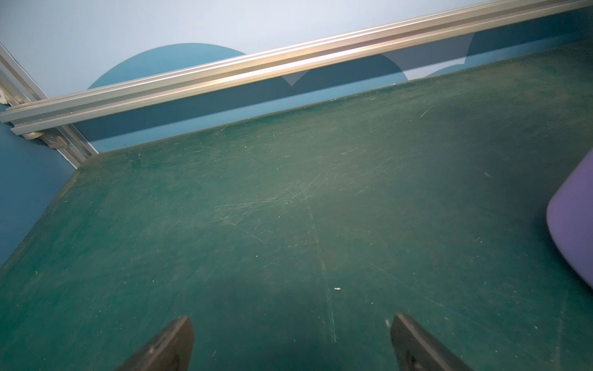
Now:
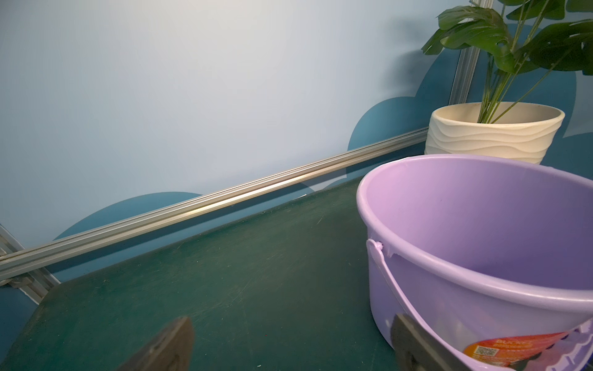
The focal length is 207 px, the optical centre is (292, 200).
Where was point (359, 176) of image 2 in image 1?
[488, 62]
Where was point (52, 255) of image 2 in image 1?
[79, 113]
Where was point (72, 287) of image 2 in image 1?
[108, 158]
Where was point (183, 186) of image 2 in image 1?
[228, 42]
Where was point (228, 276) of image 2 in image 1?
[286, 167]
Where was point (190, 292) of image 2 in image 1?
[236, 179]
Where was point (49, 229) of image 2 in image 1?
[73, 83]
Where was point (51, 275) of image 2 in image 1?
[88, 143]
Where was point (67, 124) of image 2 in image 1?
out of view
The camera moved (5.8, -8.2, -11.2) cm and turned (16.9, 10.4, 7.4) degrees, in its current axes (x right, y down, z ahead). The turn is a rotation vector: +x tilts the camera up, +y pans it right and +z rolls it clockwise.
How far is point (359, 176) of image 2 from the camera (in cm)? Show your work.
In image 1: (488, 62)
Lens distortion: small, but non-square pixels can throw off triangulation
Depth ≈ 60.0 cm
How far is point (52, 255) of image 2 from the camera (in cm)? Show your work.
In image 1: (79, 113)
Lens distortion: small
Corrected for the turn = (79, 113) rotated by (-16.9, -10.4, -7.4) degrees = (-5, 201)
Parallax in x = -5 - 52 = -57 px
Pixels from centre = -5 - 292 = -297 px
Depth = (focal length · move right - pixels from centre · move ahead) / parallax = (207 · 5.8 - (-297) · (-11.2)) / (-57) = (1200.6 - 3326.4) / (-57) = -2125.8 / (-57) = 37.3 cm
